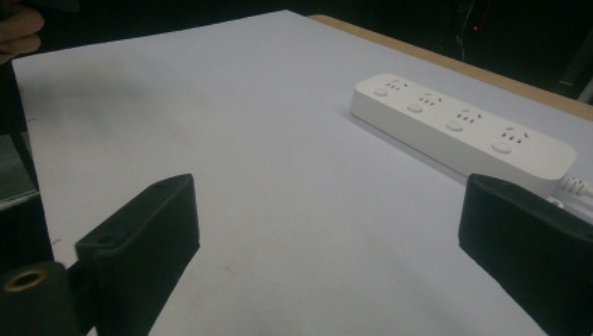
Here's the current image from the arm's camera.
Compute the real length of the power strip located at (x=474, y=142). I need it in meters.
0.190 m.
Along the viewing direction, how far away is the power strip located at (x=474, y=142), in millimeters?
256 mm.
